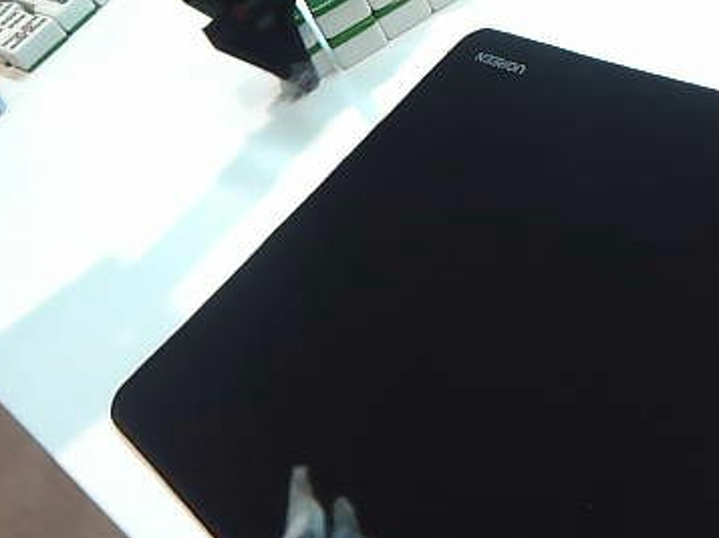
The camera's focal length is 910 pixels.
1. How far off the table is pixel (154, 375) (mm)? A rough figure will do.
approximately 0 mm
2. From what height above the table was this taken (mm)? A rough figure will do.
approximately 305 mm
